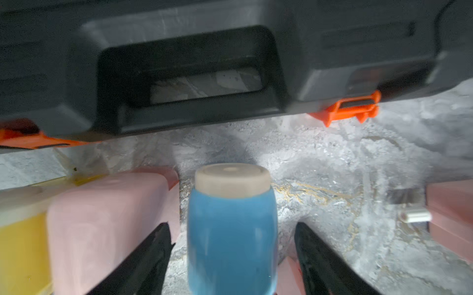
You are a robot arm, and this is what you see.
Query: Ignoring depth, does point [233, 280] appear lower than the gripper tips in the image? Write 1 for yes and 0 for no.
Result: 1
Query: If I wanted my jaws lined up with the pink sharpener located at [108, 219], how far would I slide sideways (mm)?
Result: 69mm to the left
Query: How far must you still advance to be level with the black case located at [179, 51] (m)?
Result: 0.059m
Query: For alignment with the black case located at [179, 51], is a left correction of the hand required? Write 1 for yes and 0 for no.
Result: 1
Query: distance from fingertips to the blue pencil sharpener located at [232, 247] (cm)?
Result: 1.2cm
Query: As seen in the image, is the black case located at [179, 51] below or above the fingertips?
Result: above
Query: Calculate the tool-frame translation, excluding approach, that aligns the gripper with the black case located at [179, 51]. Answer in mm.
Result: 35mm to the left, 88mm up
